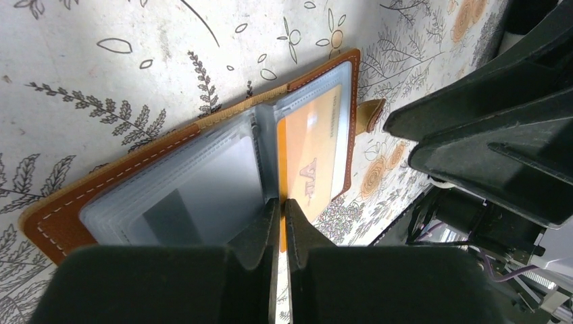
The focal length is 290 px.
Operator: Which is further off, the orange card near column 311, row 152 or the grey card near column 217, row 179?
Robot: The orange card.
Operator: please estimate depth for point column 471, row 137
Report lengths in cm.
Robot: 12.6 centimetres.
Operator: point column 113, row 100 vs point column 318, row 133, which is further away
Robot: Point column 318, row 133.
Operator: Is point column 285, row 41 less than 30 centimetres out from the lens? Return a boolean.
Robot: True
